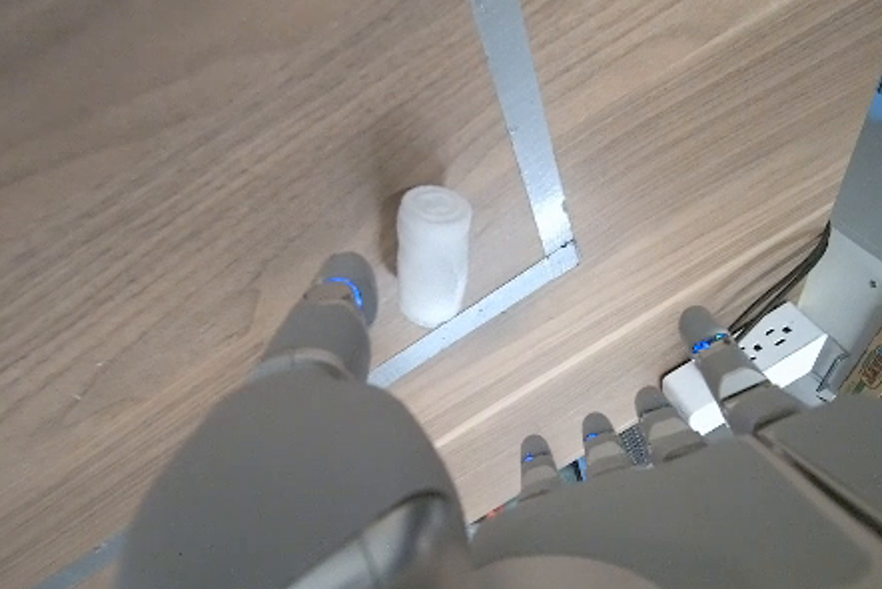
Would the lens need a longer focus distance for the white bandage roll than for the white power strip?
no
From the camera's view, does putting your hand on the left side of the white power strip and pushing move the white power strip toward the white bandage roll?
no
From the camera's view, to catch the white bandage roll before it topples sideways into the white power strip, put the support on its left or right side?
right
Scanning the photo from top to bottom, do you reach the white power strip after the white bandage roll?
yes
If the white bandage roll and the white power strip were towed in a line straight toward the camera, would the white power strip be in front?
no
